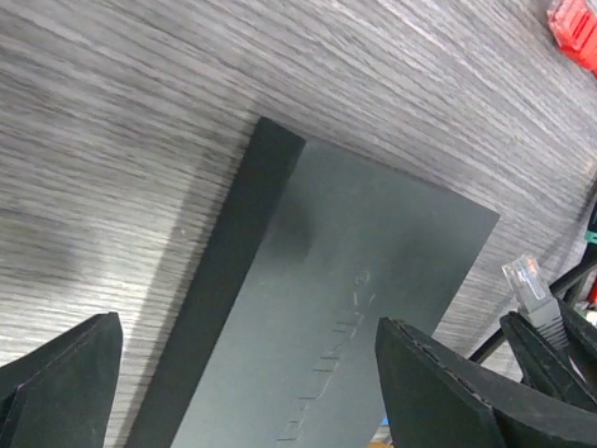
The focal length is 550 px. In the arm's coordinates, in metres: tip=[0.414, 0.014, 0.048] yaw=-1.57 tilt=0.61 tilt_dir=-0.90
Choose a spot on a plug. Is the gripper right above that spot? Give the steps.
Plug: pixel (574, 23)
Spot straight below the gripper: (219, 297)
Error right in the picture ≈ 0.146 m
Error up in the picture ≈ 0.068 m
Picture right, in the arm's axes = (cos(yaw), sin(yaw)) = (cos(-1.57), sin(-1.57)) = (0.001, -1.000)
Picture up, in the arm's axes = (-sin(yaw), cos(yaw)) = (1.000, 0.001)
Move = error right * picture right + error up * picture up = 0.146 * (0.001, -1.000) + 0.068 * (1.000, 0.001) = (0.068, -0.146) m
Target = tip + move = (0.414, 0.014) + (0.068, -0.146) = (0.482, -0.132) m
Length of the move = sqrt(0.068^2 + (-0.146)^2) = 0.161 m
Lined up (within 0.02 m)? 0.161 >= 0.02, so no
